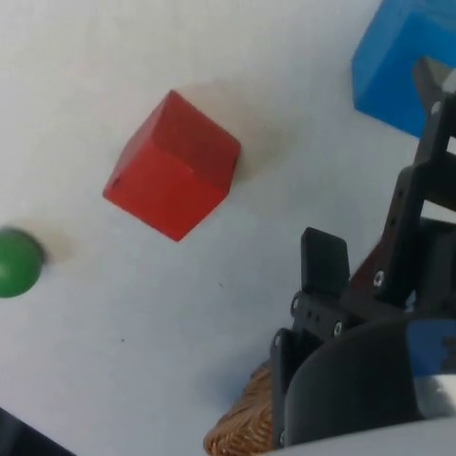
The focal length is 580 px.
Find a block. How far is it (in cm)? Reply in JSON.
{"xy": [174, 171], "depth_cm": 29.4}
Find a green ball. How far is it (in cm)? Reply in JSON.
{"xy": [22, 254], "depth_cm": 37.9}
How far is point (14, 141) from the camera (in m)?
0.348
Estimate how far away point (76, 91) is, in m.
0.322
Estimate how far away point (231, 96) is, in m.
0.319
